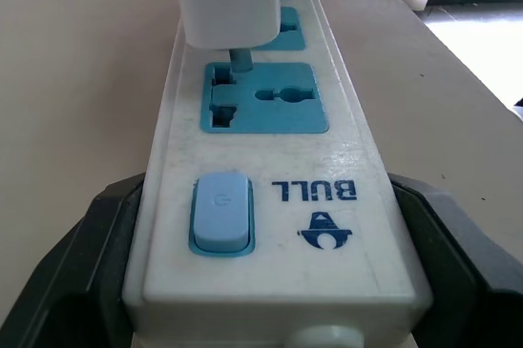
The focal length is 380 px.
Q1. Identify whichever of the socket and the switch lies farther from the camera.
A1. socket

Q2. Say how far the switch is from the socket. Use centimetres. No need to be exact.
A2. 5

